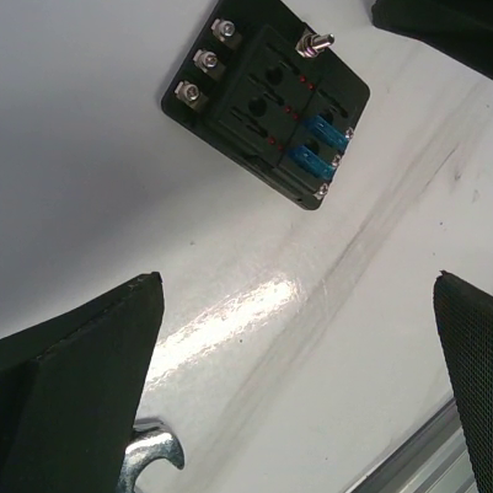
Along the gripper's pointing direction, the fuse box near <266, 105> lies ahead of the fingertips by 7 cm.
